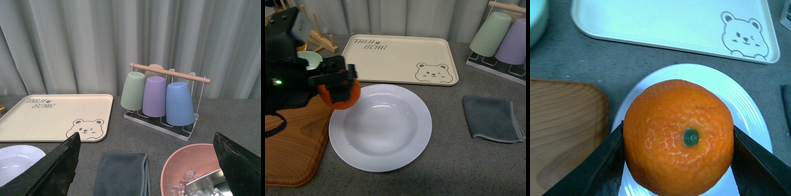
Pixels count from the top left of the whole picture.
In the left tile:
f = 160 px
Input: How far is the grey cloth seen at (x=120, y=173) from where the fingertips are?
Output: Roughly 31.3 centimetres.
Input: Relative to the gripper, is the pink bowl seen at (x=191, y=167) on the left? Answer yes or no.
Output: No.
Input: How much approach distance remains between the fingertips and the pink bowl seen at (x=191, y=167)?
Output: Roughly 14.7 centimetres.
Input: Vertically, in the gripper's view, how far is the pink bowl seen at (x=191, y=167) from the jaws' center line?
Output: Down by 22.2 centimetres.
